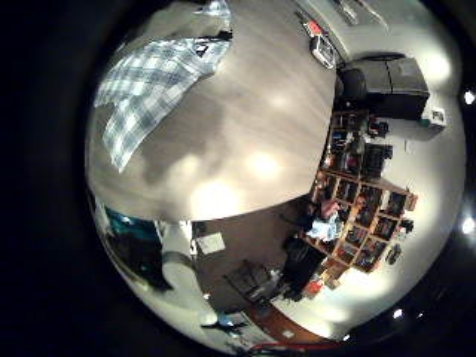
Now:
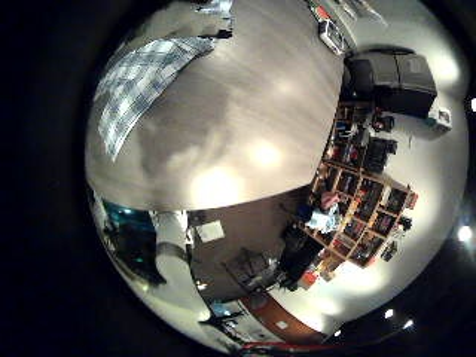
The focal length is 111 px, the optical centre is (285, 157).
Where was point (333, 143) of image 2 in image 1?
[330, 152]
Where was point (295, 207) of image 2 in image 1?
[295, 217]
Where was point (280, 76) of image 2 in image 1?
[276, 94]
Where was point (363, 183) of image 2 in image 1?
[362, 190]
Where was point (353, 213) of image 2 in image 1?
[354, 220]
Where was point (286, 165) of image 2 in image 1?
[284, 177]
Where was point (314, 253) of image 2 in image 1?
[317, 262]
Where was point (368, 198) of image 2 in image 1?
[367, 204]
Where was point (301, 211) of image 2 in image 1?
[301, 221]
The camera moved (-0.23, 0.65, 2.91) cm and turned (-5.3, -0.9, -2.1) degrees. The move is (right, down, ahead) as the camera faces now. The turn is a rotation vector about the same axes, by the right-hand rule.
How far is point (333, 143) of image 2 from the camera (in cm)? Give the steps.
In image 1: (330, 152)
Lens distortion: small
With the camera's turn undone = (330, 152) rotated by (5.3, 0.9, 2.1) degrees = (333, 143)
Shift in x = 333 - 333 = 0 px, too small to triangulate
Depth by eye ≈ 200.5 cm
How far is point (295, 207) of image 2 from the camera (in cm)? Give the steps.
In image 1: (295, 217)
Lens distortion: too large to triangulate
Depth by eye ≈ 188.0 cm
